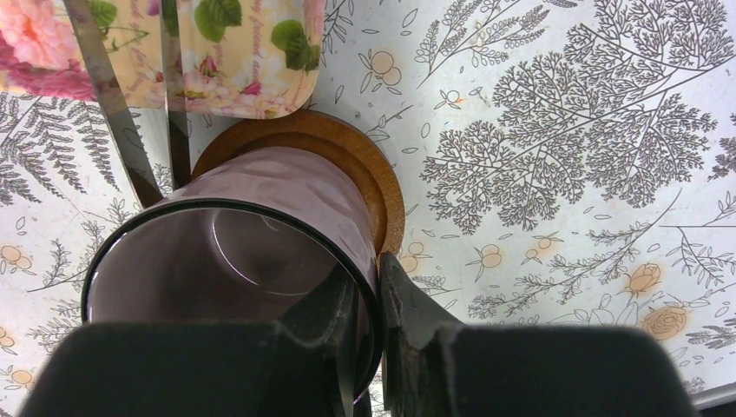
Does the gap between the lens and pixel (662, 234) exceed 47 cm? no
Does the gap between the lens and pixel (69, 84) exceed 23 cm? no
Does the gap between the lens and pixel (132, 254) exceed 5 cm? yes
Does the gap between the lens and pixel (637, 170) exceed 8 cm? yes
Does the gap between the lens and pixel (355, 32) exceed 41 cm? no
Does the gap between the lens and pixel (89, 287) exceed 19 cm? no
